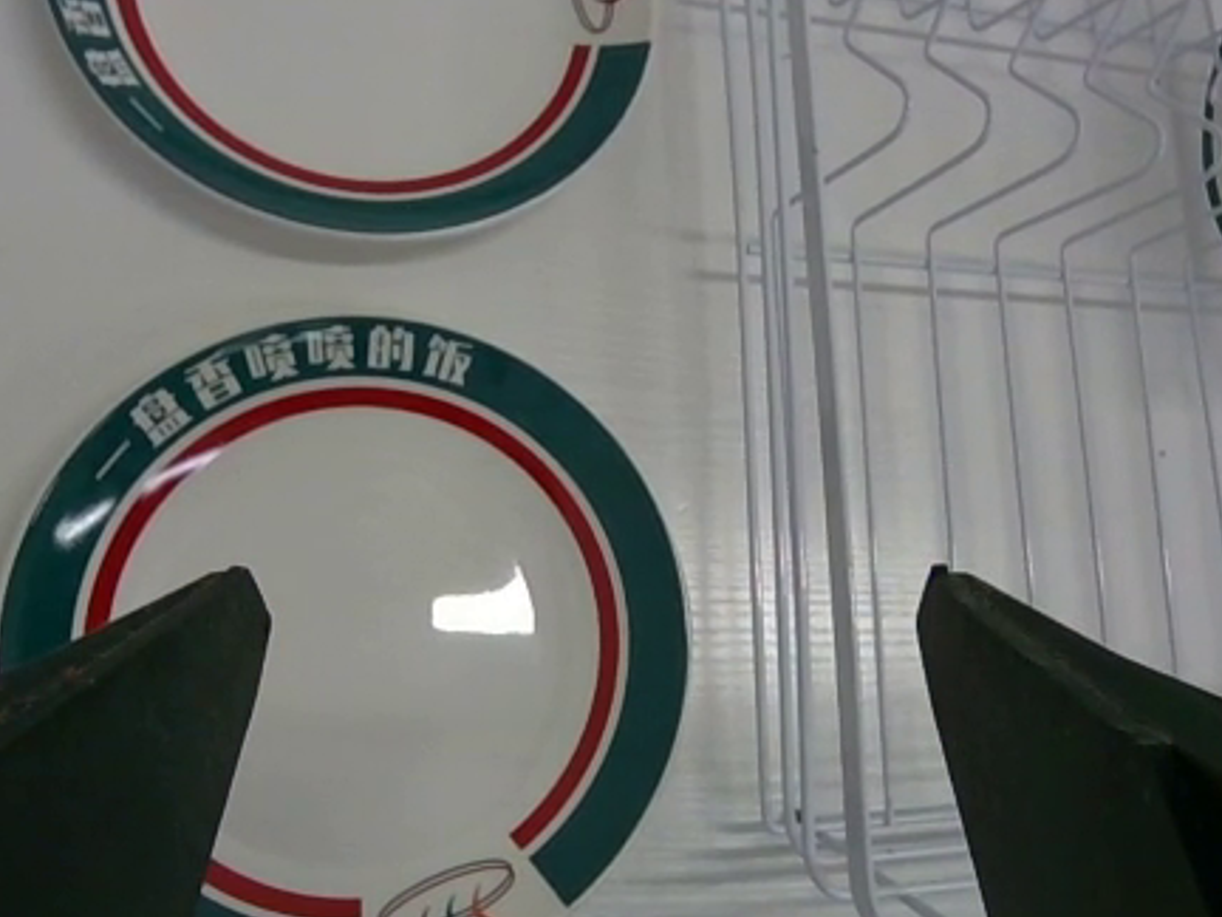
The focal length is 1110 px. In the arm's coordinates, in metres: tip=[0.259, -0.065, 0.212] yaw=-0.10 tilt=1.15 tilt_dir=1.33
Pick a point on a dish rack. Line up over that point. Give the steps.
Dish rack: at (1025, 380)
Going straight down, the gripper lands at: (414, 686)
Error right in the image ≈ 0.230 m
Error up in the image ≈ 0.120 m
Image right, in the arm's axes = (cos(yaw), sin(yaw)) = (cos(-0.10), sin(-0.10)) = (0.995, -0.100)
Image up, in the arm's axes = (-sin(yaw), cos(yaw)) = (0.100, 0.995)
Move = error right × image right + error up × image up = 0.230 × (0.995, -0.100) + 0.120 × (0.100, 0.995) = (0.241, 0.096) m
Target = tip + move = (0.259, -0.065) + (0.241, 0.096) = (0.500, 0.031) m
Length of the move = √(0.241² + 0.096²) = 0.259 m
Lined up to begin with (within 0.02 m)? 0.259 ≥ 0.02, so no
